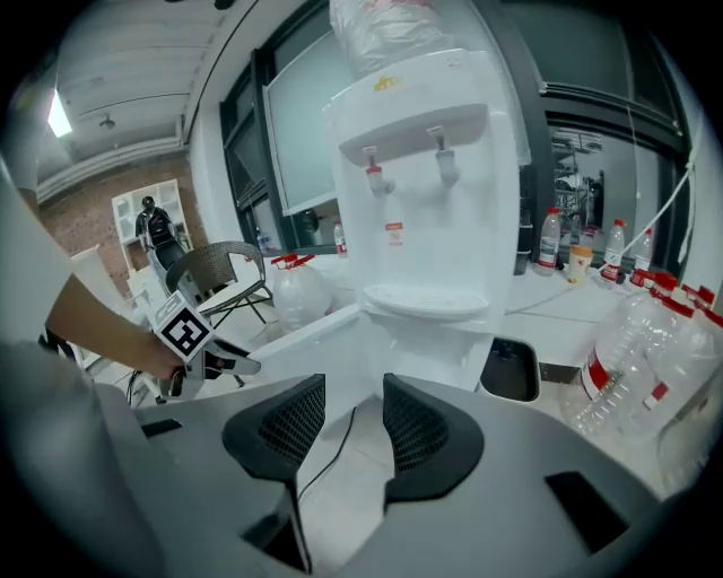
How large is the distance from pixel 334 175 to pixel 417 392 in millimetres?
353

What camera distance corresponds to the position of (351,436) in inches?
17.99

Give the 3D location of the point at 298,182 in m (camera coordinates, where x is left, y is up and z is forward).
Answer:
(0.465, 0.818, 1.133)

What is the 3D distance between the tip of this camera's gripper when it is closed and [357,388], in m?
0.49

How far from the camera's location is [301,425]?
0.250 feet

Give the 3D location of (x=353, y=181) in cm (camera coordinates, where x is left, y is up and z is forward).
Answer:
(1.3, 20.2, 28.7)

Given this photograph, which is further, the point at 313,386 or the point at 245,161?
the point at 245,161

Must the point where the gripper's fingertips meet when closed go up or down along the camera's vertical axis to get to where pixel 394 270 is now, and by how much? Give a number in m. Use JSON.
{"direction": "up", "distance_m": 0.092}

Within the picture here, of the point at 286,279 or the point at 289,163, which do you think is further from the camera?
the point at 289,163

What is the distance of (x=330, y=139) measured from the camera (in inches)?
10.03

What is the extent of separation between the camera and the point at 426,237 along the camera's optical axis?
10.90 inches

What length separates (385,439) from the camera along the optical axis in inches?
16.90

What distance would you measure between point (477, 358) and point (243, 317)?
1.65 metres

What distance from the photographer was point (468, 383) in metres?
0.36

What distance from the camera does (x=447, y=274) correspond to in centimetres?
27.8

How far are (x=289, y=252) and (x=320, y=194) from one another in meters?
0.59

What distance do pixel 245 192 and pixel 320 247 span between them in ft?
4.19

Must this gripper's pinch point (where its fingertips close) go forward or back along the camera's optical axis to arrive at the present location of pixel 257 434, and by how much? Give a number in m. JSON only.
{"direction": "back", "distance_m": 0.059}

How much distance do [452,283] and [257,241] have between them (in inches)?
89.40

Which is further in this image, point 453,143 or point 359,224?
point 359,224

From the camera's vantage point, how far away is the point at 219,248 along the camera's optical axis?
2.867 ft

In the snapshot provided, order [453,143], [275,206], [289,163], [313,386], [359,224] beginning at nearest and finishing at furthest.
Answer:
[313,386] → [453,143] → [359,224] → [289,163] → [275,206]

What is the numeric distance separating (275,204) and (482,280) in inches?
60.07

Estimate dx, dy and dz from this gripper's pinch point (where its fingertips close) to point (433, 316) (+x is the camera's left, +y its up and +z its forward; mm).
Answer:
(-133, 6, 171)

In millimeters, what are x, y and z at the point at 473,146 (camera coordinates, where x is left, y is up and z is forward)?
(-163, 206, 173)

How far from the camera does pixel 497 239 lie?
20.0 centimetres

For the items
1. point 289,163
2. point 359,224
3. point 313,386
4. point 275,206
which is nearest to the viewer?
point 313,386
